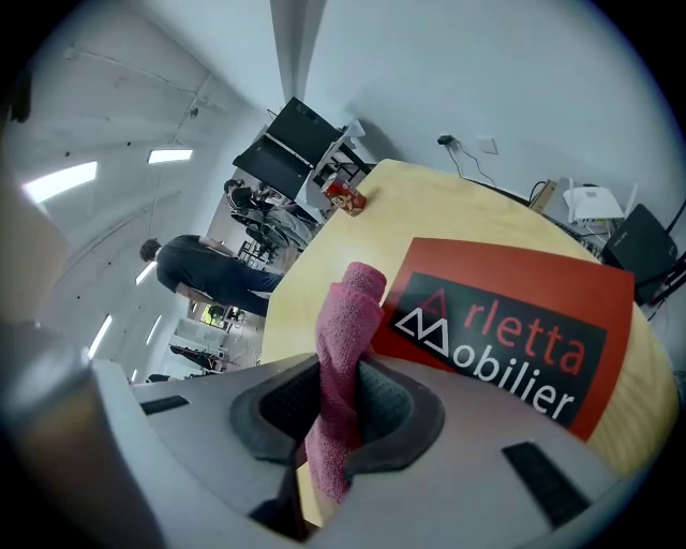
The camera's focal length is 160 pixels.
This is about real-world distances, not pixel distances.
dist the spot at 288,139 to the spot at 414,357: 148.2cm
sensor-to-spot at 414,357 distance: 10.1cm
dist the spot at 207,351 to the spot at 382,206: 603.7cm
